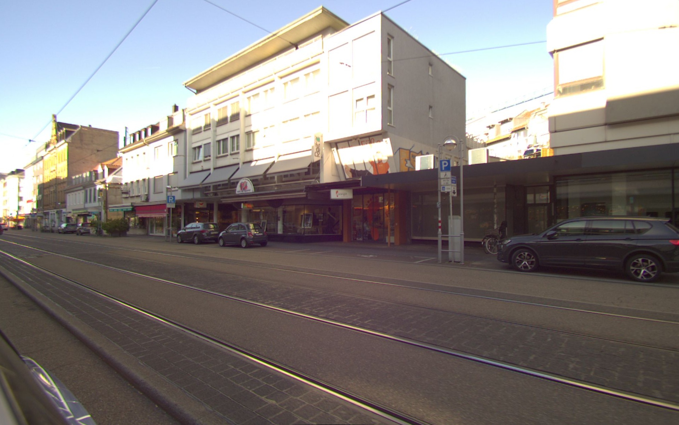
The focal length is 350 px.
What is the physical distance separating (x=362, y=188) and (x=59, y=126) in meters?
82.6

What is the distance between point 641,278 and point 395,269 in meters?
6.34

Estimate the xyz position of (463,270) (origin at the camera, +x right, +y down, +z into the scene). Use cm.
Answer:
(410, 183, 1118)

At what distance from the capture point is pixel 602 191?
1576cm

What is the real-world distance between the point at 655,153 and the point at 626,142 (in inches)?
88.3

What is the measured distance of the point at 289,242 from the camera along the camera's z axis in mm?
23956

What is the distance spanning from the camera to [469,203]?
18.7m

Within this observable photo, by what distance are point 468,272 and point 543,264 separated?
7.44ft

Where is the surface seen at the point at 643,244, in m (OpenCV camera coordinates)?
(7.85, 0.81, 8.95)

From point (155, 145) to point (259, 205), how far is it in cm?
2037

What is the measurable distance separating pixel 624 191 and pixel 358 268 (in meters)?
10.1

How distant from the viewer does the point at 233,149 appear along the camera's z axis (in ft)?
97.9

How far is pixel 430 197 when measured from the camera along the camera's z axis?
20132 millimetres

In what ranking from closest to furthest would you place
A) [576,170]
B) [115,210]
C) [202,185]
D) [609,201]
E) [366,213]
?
1. [576,170]
2. [609,201]
3. [366,213]
4. [202,185]
5. [115,210]

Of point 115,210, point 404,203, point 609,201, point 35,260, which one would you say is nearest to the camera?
point 35,260

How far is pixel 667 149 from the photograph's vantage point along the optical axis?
10.5 meters

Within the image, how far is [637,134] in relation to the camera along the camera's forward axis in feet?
40.5

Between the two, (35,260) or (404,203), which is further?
(404,203)

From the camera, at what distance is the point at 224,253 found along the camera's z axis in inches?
733

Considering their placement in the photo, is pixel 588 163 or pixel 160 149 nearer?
pixel 588 163

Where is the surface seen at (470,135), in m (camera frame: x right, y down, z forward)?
(11.62, -6.31, 30.18)

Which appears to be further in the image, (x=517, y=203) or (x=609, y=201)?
(x=517, y=203)

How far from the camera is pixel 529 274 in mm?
10338
